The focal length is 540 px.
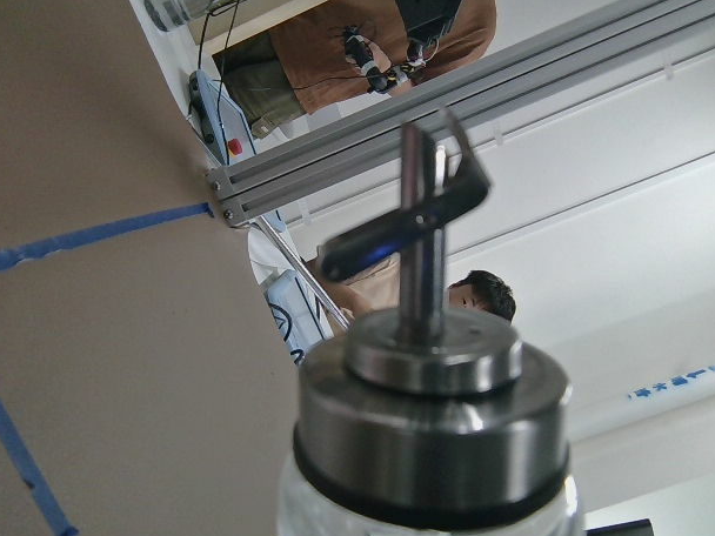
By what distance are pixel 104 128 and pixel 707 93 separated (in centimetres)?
264.5

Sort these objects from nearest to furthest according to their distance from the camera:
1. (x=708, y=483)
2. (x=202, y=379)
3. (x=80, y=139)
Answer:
(x=80, y=139) < (x=202, y=379) < (x=708, y=483)

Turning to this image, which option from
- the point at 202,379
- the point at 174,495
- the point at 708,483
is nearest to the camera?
the point at 174,495

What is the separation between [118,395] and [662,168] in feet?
8.612

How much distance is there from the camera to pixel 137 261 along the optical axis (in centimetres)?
39.8

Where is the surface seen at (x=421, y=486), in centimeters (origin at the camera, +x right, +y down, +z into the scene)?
(1.7, 5.9, 14.7)

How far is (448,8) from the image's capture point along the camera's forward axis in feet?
3.693

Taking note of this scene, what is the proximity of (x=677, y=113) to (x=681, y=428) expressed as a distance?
1.351 meters

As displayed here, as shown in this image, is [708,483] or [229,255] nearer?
[229,255]

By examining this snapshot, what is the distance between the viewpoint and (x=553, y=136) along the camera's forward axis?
2.413 m

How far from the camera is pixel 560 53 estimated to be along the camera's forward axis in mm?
541

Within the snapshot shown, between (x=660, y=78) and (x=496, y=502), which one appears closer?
(x=496, y=502)

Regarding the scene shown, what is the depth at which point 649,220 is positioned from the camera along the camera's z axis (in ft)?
8.060

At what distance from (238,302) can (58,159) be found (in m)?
0.237

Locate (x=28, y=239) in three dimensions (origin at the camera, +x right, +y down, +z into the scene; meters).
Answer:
(-0.180, -0.016, 0.300)

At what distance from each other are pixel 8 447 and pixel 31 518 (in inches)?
1.26

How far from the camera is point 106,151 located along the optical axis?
416mm

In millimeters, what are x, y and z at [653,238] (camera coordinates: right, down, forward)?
(1356, -138, 2472)

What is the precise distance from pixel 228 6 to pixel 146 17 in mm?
218

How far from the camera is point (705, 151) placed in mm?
2381

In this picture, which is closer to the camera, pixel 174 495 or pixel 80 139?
pixel 174 495

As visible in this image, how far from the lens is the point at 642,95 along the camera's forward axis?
235.2cm

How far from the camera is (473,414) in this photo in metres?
0.151
